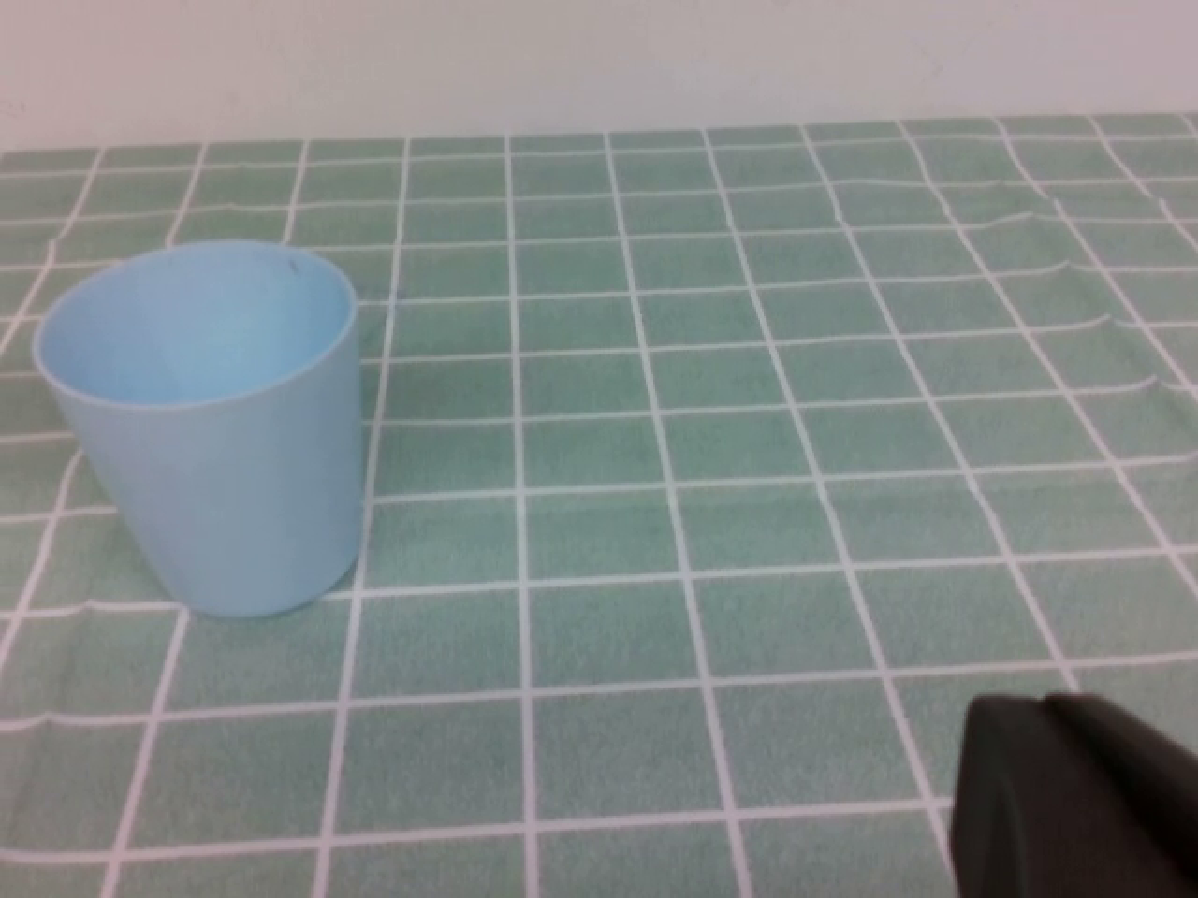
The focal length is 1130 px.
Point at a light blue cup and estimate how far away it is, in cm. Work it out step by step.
Pixel: (197, 363)
Edges: (191, 245), (207, 613)
Apparent span = sqrt((207 - 191)^2 + (613 - 245)^2) = 368 px
Physical span: about 10.3 cm
Depth = focal length * physical span / apparent span = 1130 * 10.3 / 368 = 31.6 cm
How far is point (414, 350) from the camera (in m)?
0.429
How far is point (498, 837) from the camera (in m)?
0.273
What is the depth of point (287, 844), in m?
0.272
